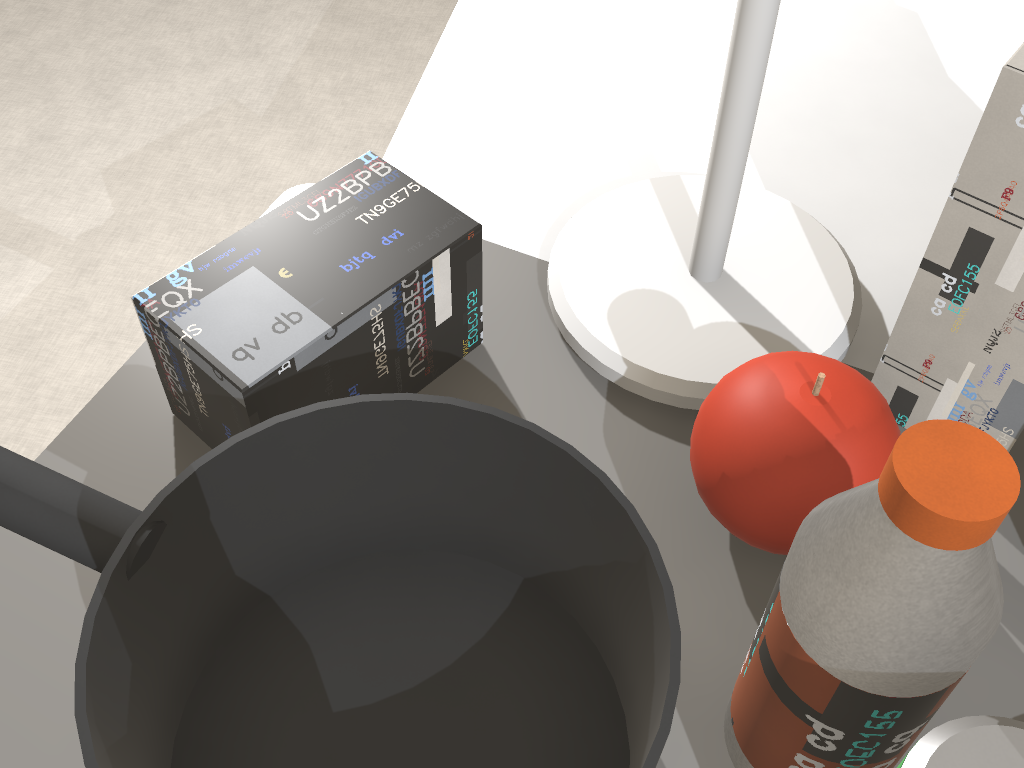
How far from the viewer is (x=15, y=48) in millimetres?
1852

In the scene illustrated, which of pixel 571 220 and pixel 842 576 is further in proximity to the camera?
pixel 571 220

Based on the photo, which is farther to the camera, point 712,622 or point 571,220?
point 571,220

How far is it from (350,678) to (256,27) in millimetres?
1707

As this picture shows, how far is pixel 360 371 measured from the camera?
44.6cm

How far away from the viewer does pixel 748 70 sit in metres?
0.426

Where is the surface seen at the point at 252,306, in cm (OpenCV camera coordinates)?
(-9.9, -3.0, 42.2)

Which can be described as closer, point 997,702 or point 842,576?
point 842,576

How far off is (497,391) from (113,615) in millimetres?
209

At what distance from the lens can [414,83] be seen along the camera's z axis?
180.8 centimetres

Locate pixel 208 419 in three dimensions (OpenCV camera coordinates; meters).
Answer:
(-0.122, 0.014, 0.446)

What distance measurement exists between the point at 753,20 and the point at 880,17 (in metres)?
0.323

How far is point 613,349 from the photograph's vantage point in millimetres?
485

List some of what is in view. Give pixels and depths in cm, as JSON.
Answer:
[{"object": "bottle", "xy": [878, 608], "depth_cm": 28.3}]

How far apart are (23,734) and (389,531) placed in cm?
14.6

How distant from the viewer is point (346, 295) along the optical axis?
1.398 ft

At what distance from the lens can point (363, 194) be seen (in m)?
0.463

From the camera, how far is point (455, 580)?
1.402ft
